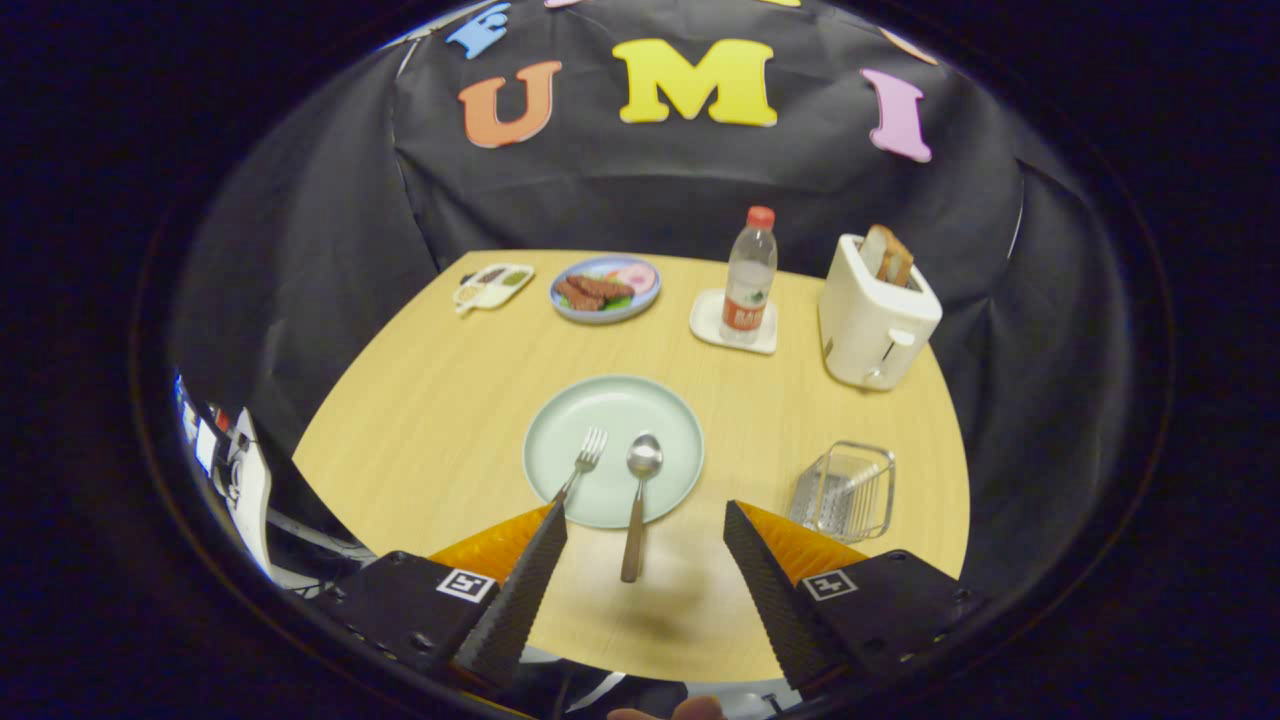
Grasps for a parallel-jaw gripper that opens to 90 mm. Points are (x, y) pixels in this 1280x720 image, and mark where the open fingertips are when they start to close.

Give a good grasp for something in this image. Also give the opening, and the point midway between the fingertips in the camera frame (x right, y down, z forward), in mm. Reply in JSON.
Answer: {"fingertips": [[812, 465], [885, 501]], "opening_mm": 89, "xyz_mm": [177, 120, 222]}

